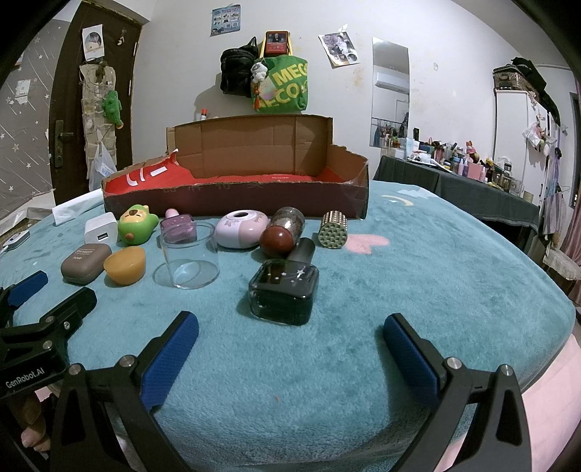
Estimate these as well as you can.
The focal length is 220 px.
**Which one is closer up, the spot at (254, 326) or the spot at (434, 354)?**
The spot at (434, 354).

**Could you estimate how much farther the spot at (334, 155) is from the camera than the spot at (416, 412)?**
30.6 cm.

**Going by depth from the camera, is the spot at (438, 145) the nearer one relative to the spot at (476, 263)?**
Nope.

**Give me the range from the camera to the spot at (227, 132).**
42.0 cm.

